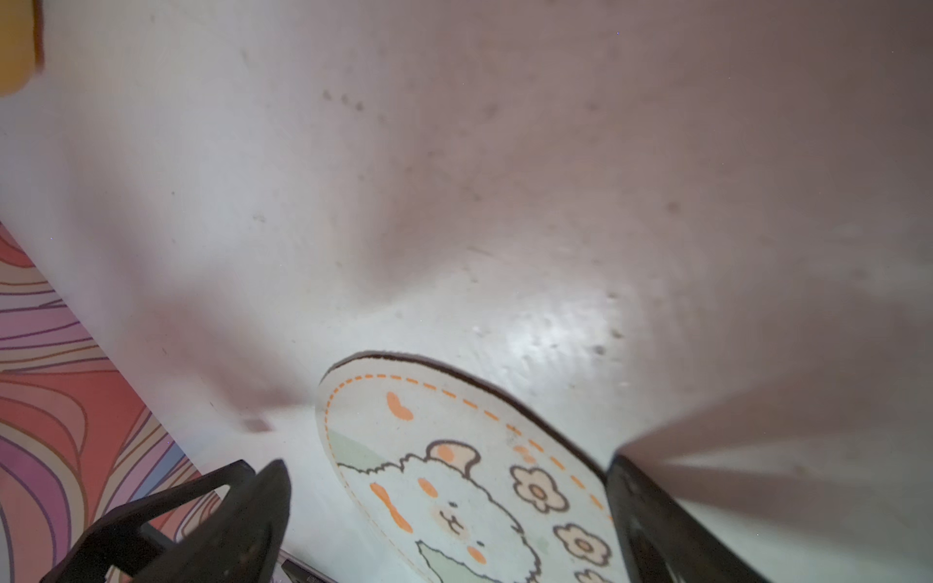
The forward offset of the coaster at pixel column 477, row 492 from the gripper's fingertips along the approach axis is 2.8 centimetres.
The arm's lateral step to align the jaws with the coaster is 0.9 centimetres to the right.
